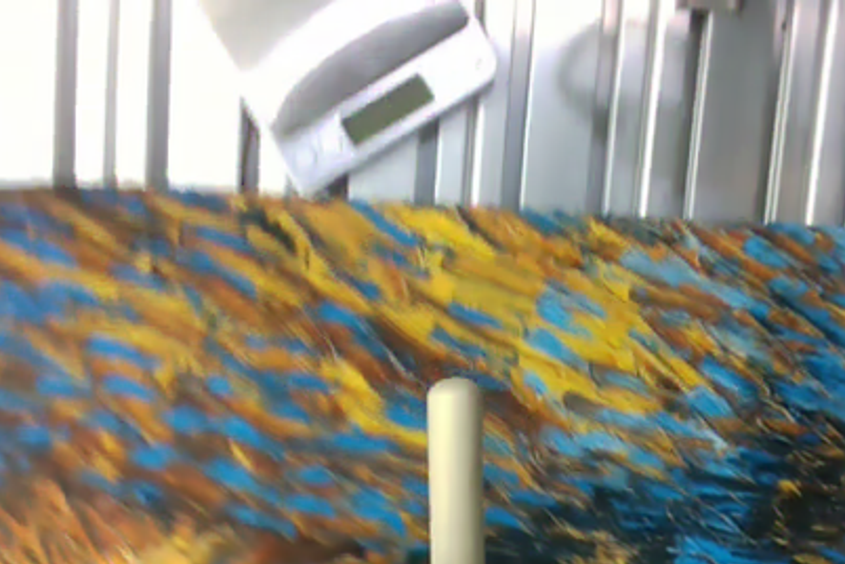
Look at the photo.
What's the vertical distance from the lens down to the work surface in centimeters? about 42.9 cm
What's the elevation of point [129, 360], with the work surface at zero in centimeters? about 0.0 cm
